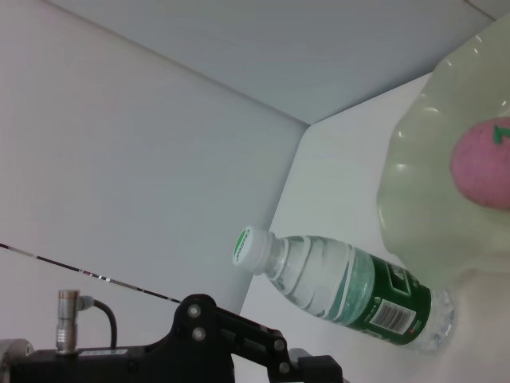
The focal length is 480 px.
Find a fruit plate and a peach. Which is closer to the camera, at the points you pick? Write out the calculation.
Fruit plate: pixel (422, 199), depth ~ 42.5 cm
Peach: pixel (481, 163), depth ~ 34.0 cm
Comparison: 34.0 < 42.5
Closer to the camera: peach
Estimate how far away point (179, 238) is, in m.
0.784
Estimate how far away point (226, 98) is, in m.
0.802
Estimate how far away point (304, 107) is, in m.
0.771
